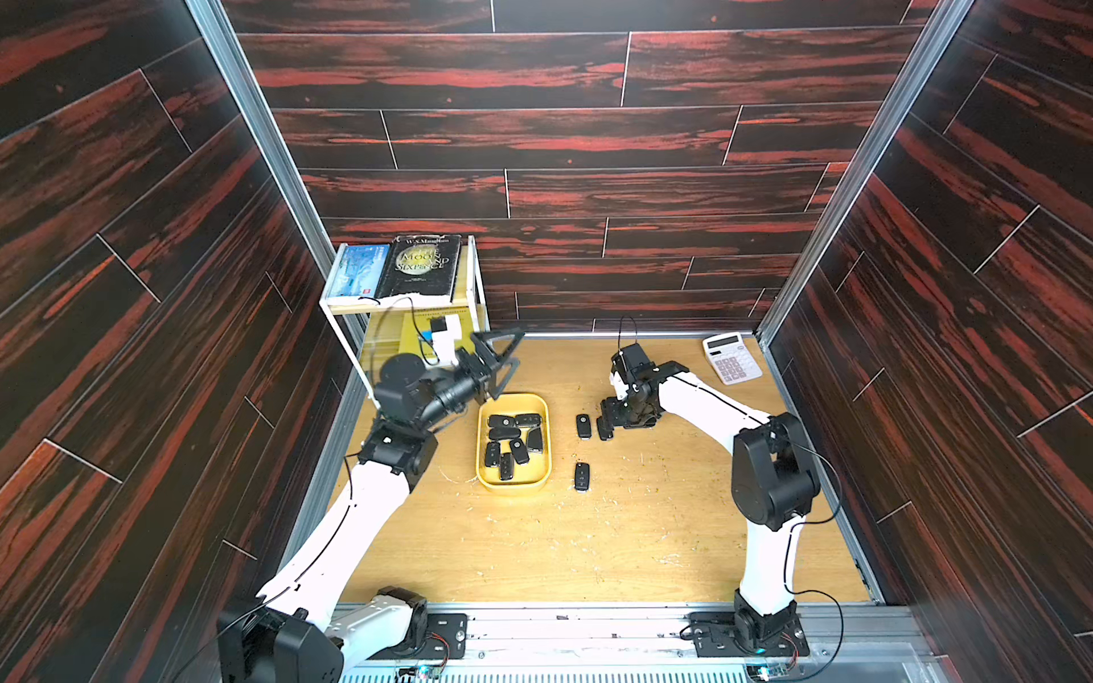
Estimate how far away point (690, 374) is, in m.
0.694
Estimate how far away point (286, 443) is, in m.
0.901
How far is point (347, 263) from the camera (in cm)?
88.8
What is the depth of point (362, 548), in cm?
47.1
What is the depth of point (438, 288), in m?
0.828
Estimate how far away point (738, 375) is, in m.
1.122
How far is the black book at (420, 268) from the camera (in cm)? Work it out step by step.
True size ≈ 15.3 cm
Opposite edges: (383, 268), (456, 268)
Size in pixels = 456 - 383 = 73 px
Focal length ≈ 420 px
Distance = focal length × true size / size in pixels = 420 × 15.3 / 73 = 88.0 cm
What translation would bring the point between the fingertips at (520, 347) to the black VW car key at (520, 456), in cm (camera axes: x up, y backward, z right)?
-23.1, -30.5, -1.8
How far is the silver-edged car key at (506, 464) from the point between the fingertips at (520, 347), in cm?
37.9
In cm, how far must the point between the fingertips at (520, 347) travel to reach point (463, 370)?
10.6
